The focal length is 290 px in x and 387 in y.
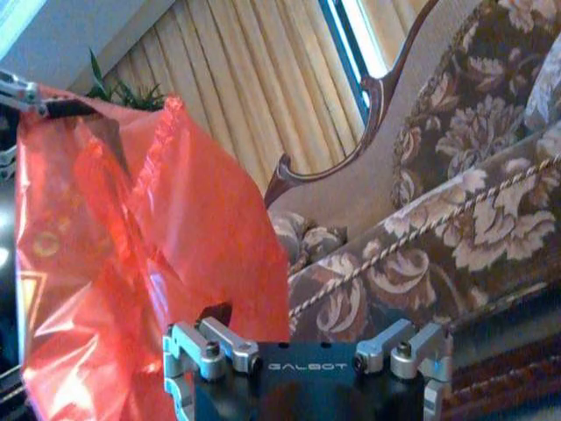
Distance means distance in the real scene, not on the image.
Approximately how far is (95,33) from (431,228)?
2854 millimetres

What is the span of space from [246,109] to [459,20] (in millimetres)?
1598

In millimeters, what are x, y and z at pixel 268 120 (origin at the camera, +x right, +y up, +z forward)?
(-132, 601, 2415)

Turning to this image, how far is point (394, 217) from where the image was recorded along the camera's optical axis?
74.4cm

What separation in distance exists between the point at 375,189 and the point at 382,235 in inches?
32.89

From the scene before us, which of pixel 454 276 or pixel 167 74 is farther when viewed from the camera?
pixel 167 74

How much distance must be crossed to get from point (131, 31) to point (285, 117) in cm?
155.8

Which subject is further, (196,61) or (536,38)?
(196,61)

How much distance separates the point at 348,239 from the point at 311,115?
1.08 metres

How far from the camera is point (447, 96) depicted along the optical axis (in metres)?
1.22

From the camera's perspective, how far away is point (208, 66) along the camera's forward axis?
2.57m

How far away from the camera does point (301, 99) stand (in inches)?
91.22

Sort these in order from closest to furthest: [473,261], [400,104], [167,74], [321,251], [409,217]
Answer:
[473,261] → [409,217] → [321,251] → [400,104] → [167,74]

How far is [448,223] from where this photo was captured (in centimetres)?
62.8

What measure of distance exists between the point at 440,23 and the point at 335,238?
39.97 inches

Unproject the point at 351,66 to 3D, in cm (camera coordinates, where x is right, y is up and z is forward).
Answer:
(52.6, 86.7, 220.6)

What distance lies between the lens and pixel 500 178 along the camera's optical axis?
0.61 meters

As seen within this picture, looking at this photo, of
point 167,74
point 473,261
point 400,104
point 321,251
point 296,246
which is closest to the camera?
point 473,261

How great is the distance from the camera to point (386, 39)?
2.10 metres

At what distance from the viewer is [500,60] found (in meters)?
1.15

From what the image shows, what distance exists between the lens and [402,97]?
1534mm

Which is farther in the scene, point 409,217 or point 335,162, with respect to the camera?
point 335,162

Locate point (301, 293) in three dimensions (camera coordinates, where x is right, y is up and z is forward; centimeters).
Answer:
(4.8, -15.7, 76.3)
